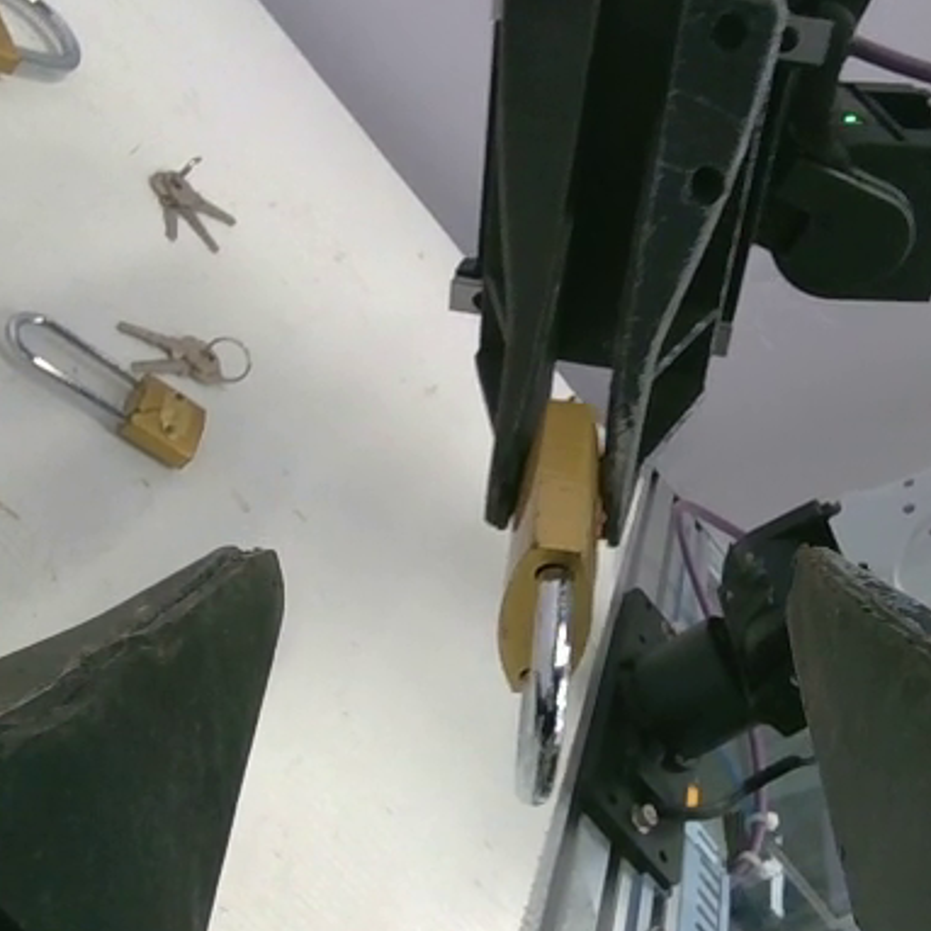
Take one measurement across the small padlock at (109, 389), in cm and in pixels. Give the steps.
Real size ~ 7.3 cm
Edges: (8, 326), (198, 444)
Size in pixels = sqrt((198 - 8)**2 + (444 - 326)**2) = 224 px
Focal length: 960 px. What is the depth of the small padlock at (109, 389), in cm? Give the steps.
Depth = focal length * real size / size in pixels = 960 * 7.3 / 224 = 31.3 cm
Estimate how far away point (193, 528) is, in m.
0.337
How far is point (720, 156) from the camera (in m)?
0.207
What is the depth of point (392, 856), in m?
0.324
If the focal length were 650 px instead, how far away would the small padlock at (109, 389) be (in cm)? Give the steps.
Depth = focal length * real size / size in pixels = 650 * 7.3 / 224 = 21.2 cm
